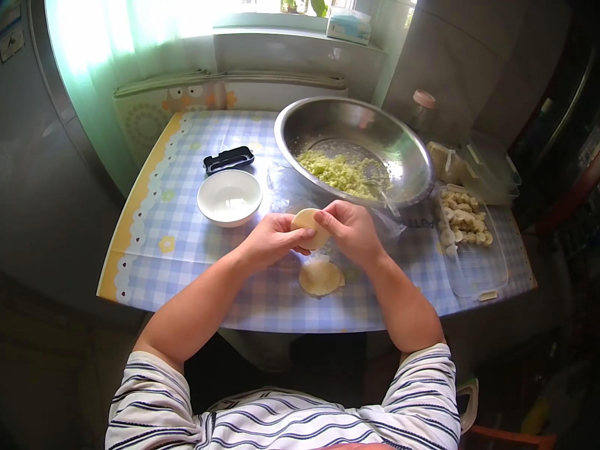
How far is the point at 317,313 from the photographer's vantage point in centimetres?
35.1

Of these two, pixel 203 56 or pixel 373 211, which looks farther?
pixel 203 56

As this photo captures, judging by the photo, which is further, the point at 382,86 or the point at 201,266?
the point at 382,86

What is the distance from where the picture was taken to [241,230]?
0.412 m

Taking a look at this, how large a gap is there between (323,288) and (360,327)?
9.5 centimetres

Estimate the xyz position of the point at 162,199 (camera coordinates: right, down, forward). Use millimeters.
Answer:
(-286, -53, 417)

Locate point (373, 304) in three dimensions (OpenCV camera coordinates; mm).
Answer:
(128, 138, 369)

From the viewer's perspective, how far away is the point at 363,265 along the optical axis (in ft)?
1.057

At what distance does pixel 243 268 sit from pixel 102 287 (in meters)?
0.290

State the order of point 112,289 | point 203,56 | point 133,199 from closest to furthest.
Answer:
point 112,289, point 133,199, point 203,56

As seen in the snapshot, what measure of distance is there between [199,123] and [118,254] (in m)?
0.417

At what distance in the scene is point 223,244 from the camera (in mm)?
394

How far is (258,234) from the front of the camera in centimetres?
31.9

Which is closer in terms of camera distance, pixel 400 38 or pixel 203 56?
pixel 400 38

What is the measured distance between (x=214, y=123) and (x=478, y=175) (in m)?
0.787

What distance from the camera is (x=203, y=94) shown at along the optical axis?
0.556 metres

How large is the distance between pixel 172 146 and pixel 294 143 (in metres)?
0.317

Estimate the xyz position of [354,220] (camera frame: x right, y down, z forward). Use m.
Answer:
(0.078, -0.006, 0.324)

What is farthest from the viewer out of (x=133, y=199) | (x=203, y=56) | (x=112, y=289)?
(x=203, y=56)

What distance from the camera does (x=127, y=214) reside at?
0.380 m

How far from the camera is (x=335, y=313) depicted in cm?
35.4

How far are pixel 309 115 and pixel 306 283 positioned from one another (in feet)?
1.256

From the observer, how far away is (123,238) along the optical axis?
35.4 cm
